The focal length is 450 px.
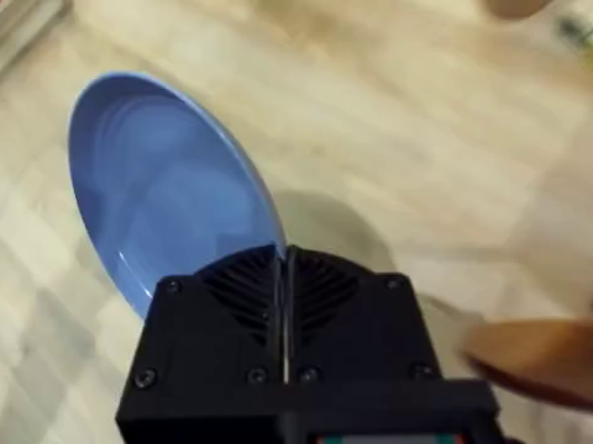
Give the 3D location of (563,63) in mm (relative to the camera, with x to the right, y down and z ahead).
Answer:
(223, -133, 384)

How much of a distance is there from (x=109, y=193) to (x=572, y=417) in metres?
0.341

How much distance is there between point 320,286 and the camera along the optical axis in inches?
6.35

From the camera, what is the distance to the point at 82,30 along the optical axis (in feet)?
1.941

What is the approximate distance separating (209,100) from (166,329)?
40.1cm

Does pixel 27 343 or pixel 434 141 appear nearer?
pixel 434 141

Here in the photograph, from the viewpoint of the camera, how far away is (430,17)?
1.419 ft

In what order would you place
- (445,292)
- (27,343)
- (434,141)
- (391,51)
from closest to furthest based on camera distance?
(445,292) < (434,141) < (391,51) < (27,343)

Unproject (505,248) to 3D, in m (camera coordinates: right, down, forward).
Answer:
(0.165, 0.021, 0.365)

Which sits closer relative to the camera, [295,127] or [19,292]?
[295,127]

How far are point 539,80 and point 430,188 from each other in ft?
0.416

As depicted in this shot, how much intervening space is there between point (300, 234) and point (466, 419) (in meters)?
0.324

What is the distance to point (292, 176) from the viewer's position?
43.9cm

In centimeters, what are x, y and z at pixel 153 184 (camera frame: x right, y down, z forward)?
(-7.1, -1.9, 22.2)

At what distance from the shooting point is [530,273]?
1.165 ft

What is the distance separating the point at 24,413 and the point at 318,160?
0.409 metres

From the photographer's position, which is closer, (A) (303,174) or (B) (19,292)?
(A) (303,174)

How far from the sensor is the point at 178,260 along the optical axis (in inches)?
9.01

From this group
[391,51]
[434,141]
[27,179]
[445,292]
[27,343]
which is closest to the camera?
[445,292]

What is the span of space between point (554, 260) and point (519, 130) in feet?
0.365

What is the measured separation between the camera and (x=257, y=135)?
0.463 meters

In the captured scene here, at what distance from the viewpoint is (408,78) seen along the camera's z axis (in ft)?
1.396

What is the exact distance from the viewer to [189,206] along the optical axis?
21.7 centimetres
